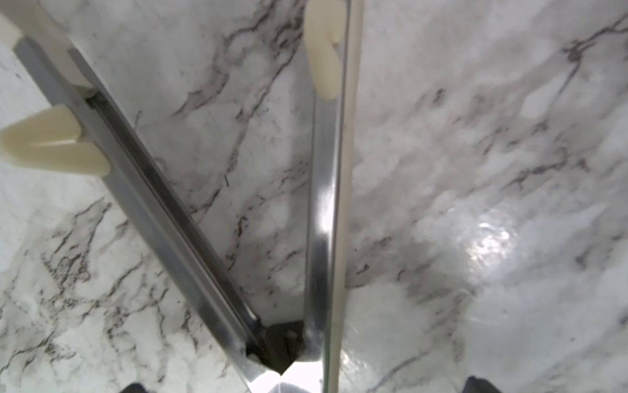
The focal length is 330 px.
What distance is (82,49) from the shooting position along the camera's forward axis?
0.11 meters

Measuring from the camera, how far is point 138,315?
0.393ft

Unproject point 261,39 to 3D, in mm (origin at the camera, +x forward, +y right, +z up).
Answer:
(103, -16, 44)

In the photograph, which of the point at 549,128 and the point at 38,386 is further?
the point at 38,386

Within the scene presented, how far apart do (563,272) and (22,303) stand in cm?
19.8

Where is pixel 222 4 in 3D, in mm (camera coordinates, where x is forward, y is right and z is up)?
(103, -28, 54)

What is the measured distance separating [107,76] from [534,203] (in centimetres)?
14.2

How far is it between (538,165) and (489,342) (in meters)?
0.05

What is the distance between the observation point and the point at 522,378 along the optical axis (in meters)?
0.10

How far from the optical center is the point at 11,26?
0.09 meters

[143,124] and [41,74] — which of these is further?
[143,124]

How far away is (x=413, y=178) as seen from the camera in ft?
0.34

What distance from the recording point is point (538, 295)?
10.2 centimetres

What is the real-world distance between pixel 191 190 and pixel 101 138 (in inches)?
1.19

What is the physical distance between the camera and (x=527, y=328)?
0.338 feet

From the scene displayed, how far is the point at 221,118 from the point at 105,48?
0.04 meters

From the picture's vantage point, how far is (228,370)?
0.12 m

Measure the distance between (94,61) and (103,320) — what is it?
0.290 ft

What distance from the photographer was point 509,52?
0.10 metres

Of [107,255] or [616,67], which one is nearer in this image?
[616,67]

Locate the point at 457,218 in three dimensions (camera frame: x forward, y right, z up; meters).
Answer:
(0.102, 0.044, -0.007)
